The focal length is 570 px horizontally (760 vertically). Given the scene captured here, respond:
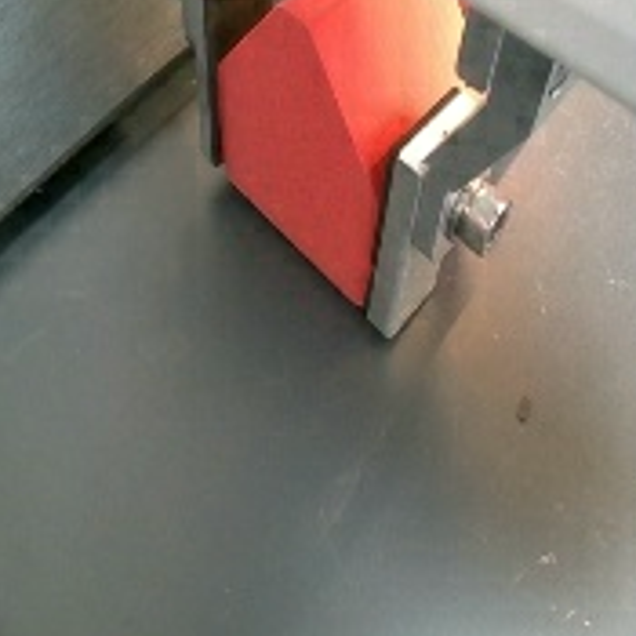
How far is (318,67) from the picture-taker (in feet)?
0.40

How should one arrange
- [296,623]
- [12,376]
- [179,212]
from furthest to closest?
[179,212] → [12,376] → [296,623]

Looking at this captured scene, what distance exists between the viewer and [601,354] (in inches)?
5.37

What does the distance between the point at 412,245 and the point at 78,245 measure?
0.09 meters

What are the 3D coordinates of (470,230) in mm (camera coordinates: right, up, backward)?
(30, 13, -117)

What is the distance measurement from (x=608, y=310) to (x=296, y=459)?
0.263ft

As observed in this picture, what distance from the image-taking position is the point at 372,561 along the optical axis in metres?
0.12

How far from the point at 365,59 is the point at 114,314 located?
78 millimetres

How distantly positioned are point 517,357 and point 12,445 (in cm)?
11.9

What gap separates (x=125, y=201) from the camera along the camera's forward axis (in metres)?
0.16

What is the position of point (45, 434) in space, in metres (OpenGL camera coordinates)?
(-0.064, -0.021, -0.129)

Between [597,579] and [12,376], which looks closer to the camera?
[597,579]

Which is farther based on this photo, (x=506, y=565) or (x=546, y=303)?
(x=546, y=303)

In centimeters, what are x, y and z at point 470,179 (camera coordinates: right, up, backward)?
(2.9, 2.0, -11.0)

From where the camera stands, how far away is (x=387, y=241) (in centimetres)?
12.6

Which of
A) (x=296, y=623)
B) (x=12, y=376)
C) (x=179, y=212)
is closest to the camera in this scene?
(x=296, y=623)

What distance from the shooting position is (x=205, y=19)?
13.9 cm

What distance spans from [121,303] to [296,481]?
0.06m

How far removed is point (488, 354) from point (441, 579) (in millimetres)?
43

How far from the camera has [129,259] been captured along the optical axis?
0.15 metres

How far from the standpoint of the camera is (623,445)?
0.13 meters

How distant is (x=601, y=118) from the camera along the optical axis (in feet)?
0.57

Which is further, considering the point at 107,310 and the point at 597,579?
the point at 107,310
